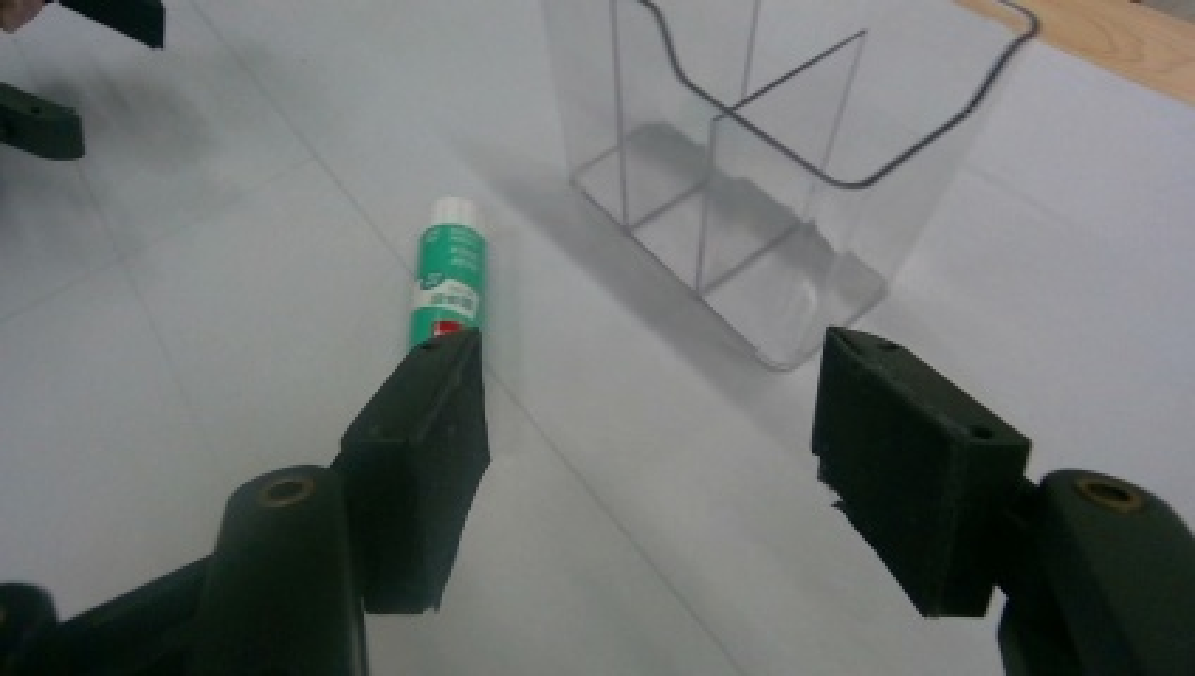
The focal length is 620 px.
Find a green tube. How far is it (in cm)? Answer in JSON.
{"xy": [449, 285], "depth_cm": 20.7}
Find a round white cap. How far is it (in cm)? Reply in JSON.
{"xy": [455, 209], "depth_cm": 22.6}
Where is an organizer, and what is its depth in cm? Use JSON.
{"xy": [700, 105], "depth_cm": 15.6}
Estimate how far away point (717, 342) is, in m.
0.217
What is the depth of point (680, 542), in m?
0.181
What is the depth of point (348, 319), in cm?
23.4
